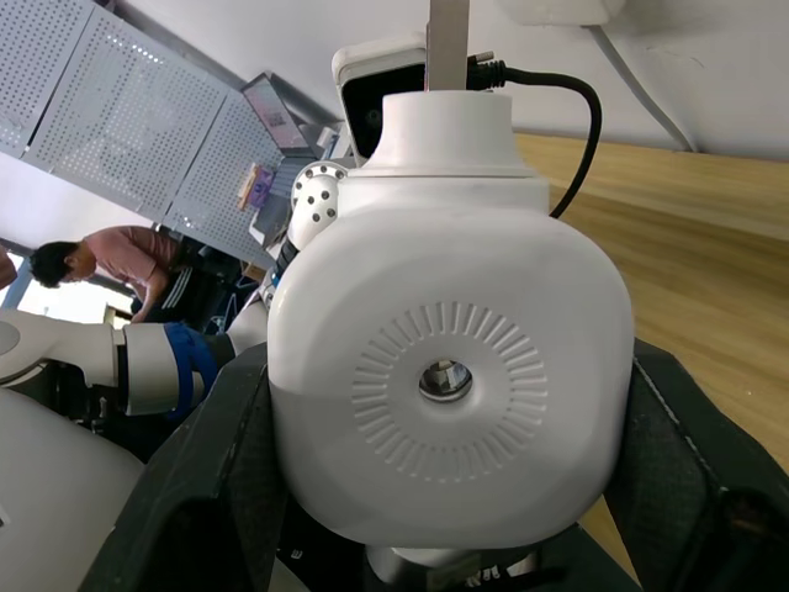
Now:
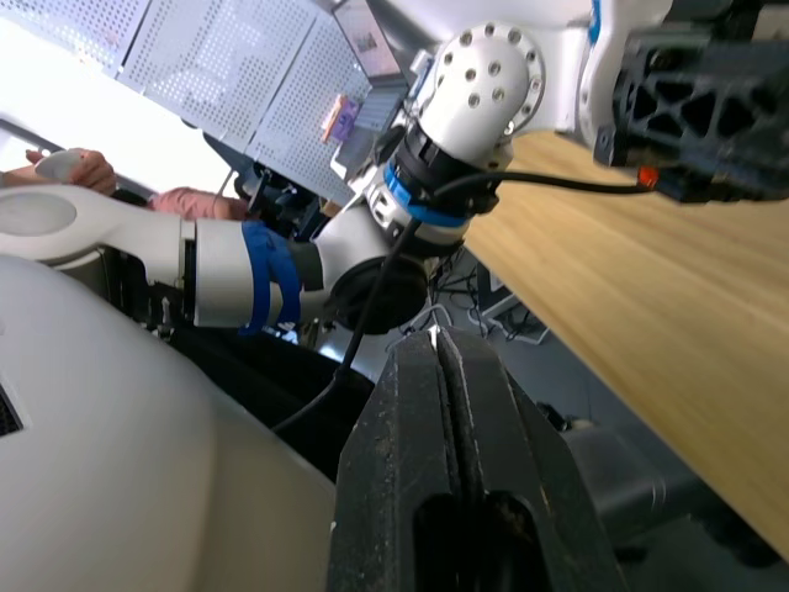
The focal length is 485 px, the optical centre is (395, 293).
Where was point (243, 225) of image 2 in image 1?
[165, 325]
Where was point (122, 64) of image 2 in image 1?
[28, 144]
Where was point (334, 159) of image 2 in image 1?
[252, 225]
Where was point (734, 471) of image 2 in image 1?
hidden
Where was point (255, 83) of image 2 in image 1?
[169, 157]
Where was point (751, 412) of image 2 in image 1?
hidden
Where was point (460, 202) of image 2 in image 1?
moved
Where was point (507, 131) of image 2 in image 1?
moved
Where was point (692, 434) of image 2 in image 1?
hidden
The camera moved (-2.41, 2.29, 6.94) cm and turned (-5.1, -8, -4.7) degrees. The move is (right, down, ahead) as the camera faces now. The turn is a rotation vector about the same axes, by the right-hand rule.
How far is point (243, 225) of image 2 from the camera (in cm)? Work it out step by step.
Same point in image 1: (165, 325)
Lens distortion: small
Corrected for the turn = (165, 325) rotated by (5.1, 8, 4.7) degrees = (243, 266)
Disparity in y = 266 - 225 = 41 px
Pixels from centre = 266 - 293 = -27 px
Depth = (focal length * move down - pixels from centre * move ahead) / disparity = (485 * 2.29 - (-27) * 6.94) / 41 = (1110.65 - (-187.38)) / 41 = 1298.03 / 41 = 31.7 cm
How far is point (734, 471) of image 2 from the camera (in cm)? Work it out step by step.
Same point in image 1: hidden, so can't triangulate
Depth by eye ~ 26.7 cm
